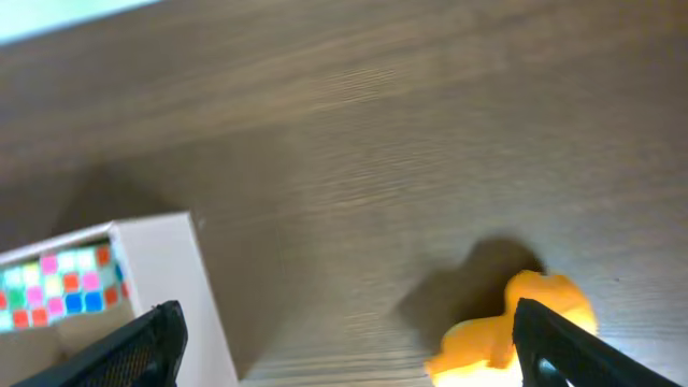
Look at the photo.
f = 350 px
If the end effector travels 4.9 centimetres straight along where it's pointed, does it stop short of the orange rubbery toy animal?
yes

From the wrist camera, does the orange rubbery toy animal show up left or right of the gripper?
Right.

